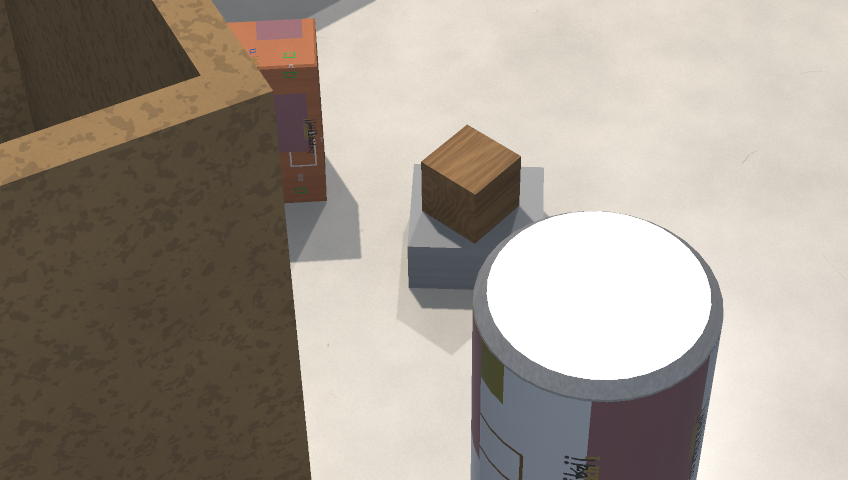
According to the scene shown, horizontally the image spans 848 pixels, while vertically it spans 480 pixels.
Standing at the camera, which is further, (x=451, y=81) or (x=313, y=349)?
(x=451, y=81)

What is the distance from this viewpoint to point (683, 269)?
540mm

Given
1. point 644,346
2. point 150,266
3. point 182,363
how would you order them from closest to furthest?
point 150,266 → point 182,363 → point 644,346

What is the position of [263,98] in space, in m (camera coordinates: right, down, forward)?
(-0.038, -0.034, 0.433)

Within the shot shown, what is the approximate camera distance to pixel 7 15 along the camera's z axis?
0.69 m

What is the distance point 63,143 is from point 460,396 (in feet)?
0.85

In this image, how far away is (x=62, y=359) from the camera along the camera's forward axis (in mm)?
461

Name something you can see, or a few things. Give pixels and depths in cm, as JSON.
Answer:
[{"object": "cube", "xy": [470, 183], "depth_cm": 65.1}]

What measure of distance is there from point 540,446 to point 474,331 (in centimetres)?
3.9

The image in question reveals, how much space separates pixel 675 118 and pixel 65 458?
1.123 ft

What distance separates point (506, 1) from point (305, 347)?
21.1 centimetres

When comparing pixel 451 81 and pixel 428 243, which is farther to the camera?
pixel 451 81

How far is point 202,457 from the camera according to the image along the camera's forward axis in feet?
1.69

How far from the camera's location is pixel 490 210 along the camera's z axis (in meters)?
0.66

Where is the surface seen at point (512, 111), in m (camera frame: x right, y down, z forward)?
(0.036, -0.053, 0.748)

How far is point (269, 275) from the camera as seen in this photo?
0.48m

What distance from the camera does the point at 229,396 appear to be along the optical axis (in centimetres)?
50.3

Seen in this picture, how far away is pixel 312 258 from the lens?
0.69 metres
